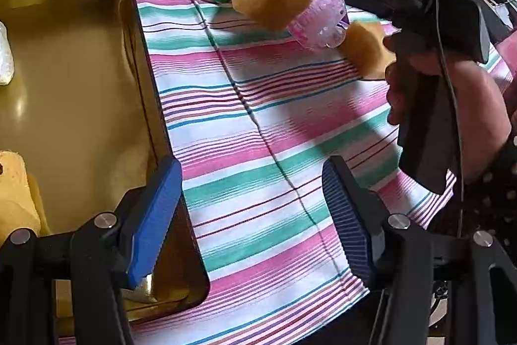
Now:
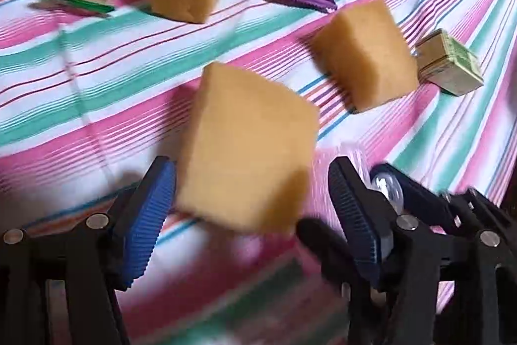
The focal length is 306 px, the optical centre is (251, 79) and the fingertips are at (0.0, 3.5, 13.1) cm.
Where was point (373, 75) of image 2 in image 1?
[376, 54]
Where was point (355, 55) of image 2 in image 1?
[363, 44]
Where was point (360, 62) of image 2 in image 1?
[367, 48]
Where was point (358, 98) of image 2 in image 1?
[365, 71]
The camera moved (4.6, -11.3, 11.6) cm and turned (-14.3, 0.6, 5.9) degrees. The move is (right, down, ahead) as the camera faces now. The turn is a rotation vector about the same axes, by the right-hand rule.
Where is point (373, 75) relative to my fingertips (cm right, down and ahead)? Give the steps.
Match in image 1: (376, 54)
Lens distortion: small
Without the rotation = (376, 54) rotated by (14.3, -0.6, -5.9) degrees = (372, -39)
Parallax in y = -39 − 75 = -114 px
Pixels from centre = -39 − 79 = -118 px
Depth = (focal length × move down − pixels from centre × move ahead) / parallax = (306 × (-11.3) − (-118) × 11.6) / (-114) = (-3457.8 − (-1368.8)) / (-114) = -2089 / (-114) = 18.3 cm
Right of the camera ≈ 7.7 cm
Down from the camera ≈ -0.3 cm
Offset = (right, down, depth) − fingertips = (7.7, -0.3, 18.3) − (0.0, 3.5, 13.1) = (7.7, -3.8, 5.2) cm
Would closing now pinch that exact spot? no
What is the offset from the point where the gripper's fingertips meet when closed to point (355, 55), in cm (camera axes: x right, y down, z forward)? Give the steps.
Match in image 1: (363, 44)
Lens distortion: small
Without the rotation = (363, 44) rotated by (14.3, -0.6, -5.9) degrees = (358, -49)
Parallax in y = -49 − 55 = -104 px
Pixels from centre = -49 − 79 = -128 px
Depth = (focal length × move down − pixels from centre × move ahead) / parallax = (306 × (-11.3) − (-128) × 11.6) / (-104) = (-3457.8 − (-1484.8)) / (-104) = -1973 / (-104) = 19.0 cm
Right of the camera ≈ 6.7 cm
Down from the camera ≈ -1.5 cm
Offset = (right, down, depth) − fingertips = (6.7, -1.5, 19.0) − (0.0, 3.5, 13.1) = (6.7, -5.0, 5.9) cm
Would closing now pinch that exact spot? no
